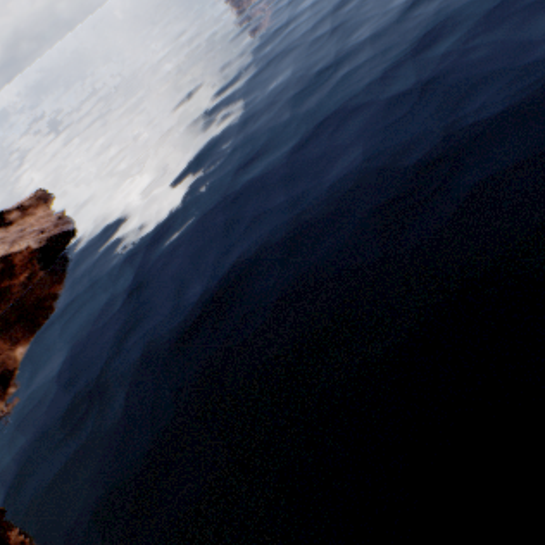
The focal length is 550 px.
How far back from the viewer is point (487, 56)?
28.2 metres

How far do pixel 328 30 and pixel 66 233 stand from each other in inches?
1080

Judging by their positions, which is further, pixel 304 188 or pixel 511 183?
pixel 304 188

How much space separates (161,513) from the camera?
724 inches

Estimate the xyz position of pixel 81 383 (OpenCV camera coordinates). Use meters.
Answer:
(-9.58, 5.78, 28.70)

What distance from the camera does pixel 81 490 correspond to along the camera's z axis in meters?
22.0

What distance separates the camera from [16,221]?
59.4m

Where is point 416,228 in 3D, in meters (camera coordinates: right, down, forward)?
(5.65, -1.65, 21.35)

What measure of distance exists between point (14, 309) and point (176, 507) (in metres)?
31.2

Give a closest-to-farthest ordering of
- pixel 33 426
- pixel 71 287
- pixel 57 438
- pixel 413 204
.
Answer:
pixel 413 204 → pixel 57 438 → pixel 33 426 → pixel 71 287

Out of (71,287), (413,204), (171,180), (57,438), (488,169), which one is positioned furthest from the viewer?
(171,180)

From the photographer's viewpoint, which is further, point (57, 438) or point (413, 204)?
point (57, 438)

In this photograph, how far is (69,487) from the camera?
74.6ft

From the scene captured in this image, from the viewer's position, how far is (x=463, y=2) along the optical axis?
34995 millimetres

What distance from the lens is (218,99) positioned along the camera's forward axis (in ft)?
175

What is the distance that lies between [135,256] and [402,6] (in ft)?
84.7

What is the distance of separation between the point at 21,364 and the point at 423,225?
26.7 metres

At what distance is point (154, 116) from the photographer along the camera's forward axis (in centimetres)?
6408

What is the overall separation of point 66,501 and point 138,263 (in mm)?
16866

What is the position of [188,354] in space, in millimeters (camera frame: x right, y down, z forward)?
(-3618, 3711, 24621)

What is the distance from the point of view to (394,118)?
96.3 feet

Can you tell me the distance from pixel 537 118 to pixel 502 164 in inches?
107

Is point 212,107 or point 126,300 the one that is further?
point 212,107
